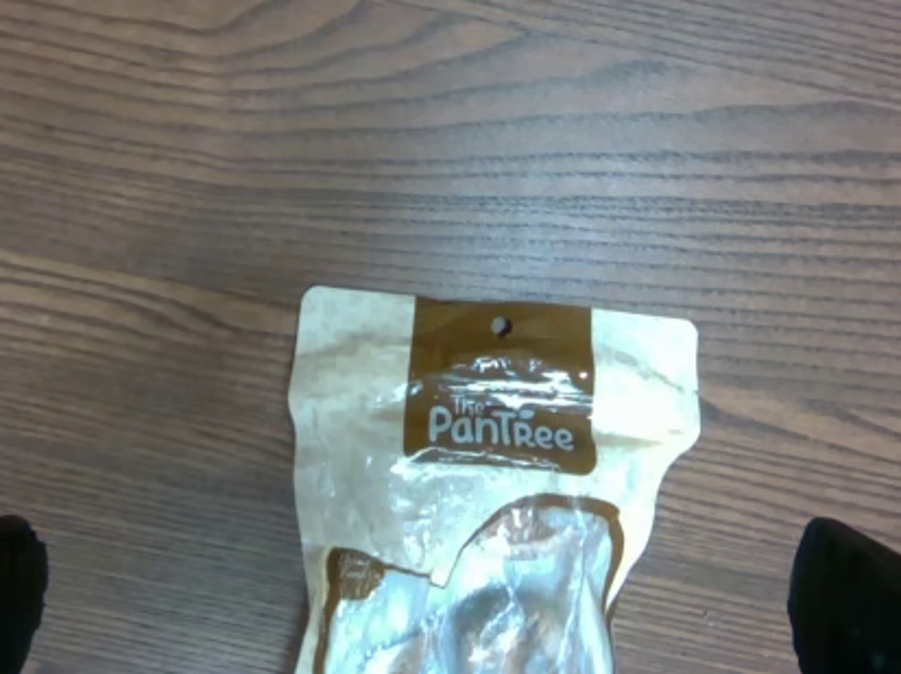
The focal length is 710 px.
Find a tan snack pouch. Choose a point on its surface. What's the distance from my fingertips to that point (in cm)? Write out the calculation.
Where the fingertips would meet: at (401, 558), depth ≈ 9.5 cm
Tan snack pouch: at (500, 415), depth ≈ 26.0 cm
Ahead = object depth - fingertip depth = 26.0 - 9.5 = 16.5 cm
Right of the fingertips ≈ 3.5 cm
Down from the fingertips ≈ 0.6 cm
Distance = √(ahead² + right² + down²) = √(16.5² + 3.5² + 0.6²) = 16.9 cm
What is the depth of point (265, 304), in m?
0.276
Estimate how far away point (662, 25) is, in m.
0.272
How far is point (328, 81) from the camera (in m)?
0.271
